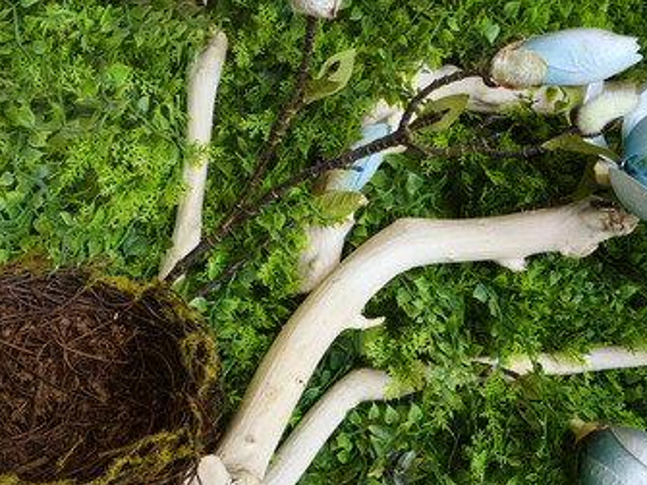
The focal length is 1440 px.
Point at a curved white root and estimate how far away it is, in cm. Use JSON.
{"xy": [373, 277], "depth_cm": 82.7}
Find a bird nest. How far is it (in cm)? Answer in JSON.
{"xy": [37, 410], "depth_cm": 79.2}
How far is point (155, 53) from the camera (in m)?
0.795
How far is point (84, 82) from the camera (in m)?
0.766
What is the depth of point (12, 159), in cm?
75.2
